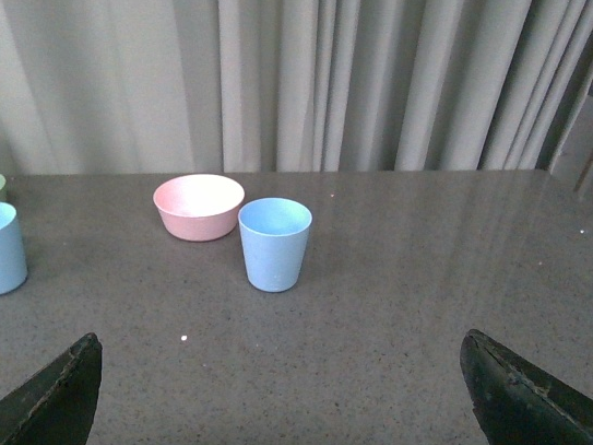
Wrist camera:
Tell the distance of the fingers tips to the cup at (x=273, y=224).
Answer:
approx. 0.401 meters
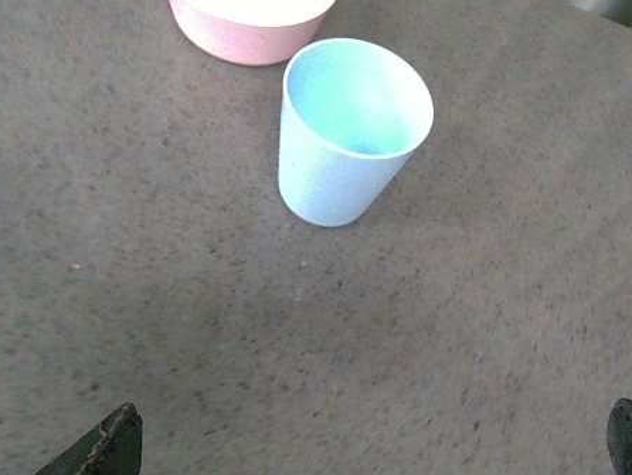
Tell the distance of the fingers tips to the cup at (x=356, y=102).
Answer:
approx. 0.255 meters
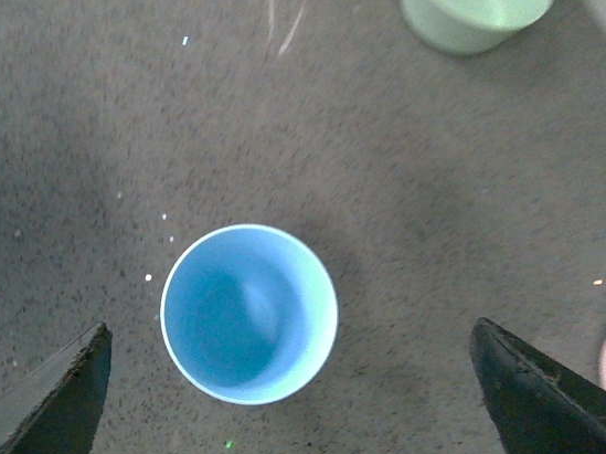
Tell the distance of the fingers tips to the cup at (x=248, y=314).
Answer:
approx. 0.184 meters
